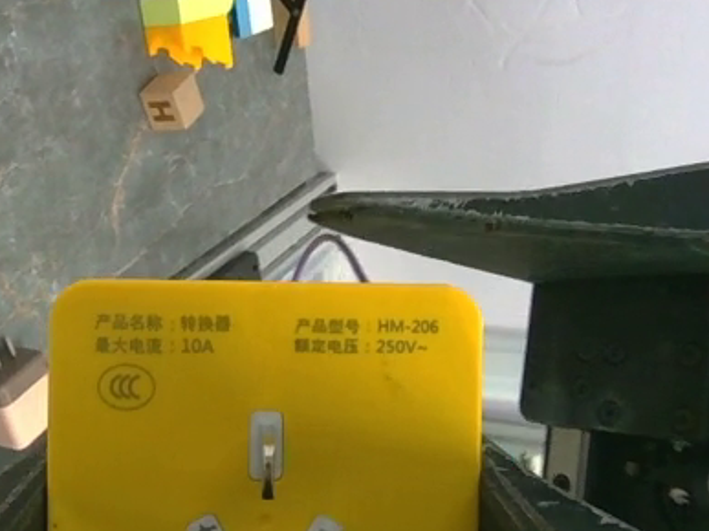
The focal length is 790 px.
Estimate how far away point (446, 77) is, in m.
0.782
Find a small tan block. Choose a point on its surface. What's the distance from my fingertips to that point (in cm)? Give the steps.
Where the fingertips would meet: pixel (264, 426), depth ≈ 14.9 cm
Small tan block: pixel (173, 99), depth ≈ 54.4 cm
Forward = object depth - fingertip depth = 54.4 - 14.9 = 39.5 cm
Right of the fingertips ≈ -6.8 cm
Down from the fingertips ≈ -17.5 cm
Distance = √(forward² + right² + down²) = √(39.5² + (-6.8)² + (-17.5)²) = 43.7 cm
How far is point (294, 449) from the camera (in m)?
0.109
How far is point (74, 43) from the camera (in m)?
0.490
